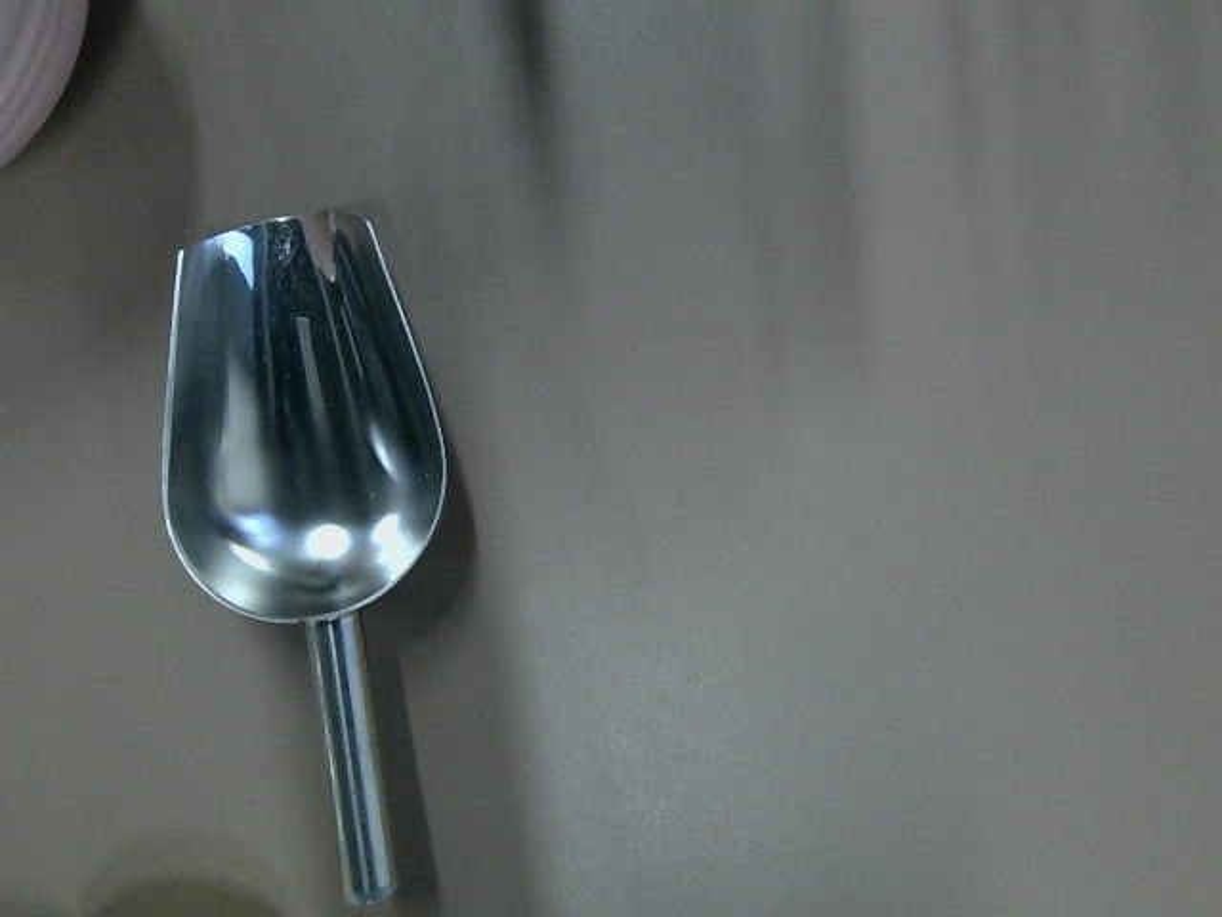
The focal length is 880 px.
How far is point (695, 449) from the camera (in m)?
0.341
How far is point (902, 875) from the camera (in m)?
0.353
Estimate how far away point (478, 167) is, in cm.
33.3
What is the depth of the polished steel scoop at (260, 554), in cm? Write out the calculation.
True size: about 8.3 cm
Edge pixels: (176, 552), (418, 560)
Apparent size = sqrt((418 - 176)^2 + (560 - 552)^2) = 242 px
Distance from the camera = focal length * true size / apparent size = 880 * 8.3 / 242 = 30.2 cm
